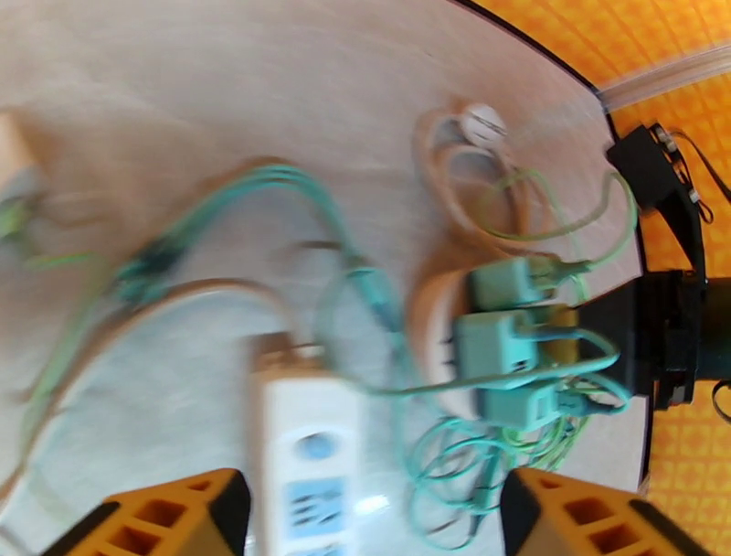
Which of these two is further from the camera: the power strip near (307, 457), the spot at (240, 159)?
The spot at (240, 159) is the more distant one.
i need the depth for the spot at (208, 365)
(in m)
I'd say 0.18 metres.
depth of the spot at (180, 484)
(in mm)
The depth is 75 millimetres.
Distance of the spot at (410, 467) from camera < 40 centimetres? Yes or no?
Yes
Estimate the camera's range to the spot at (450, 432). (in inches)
Its depth is about 10 inches.
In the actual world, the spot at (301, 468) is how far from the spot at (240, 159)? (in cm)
About 17 centimetres apart.
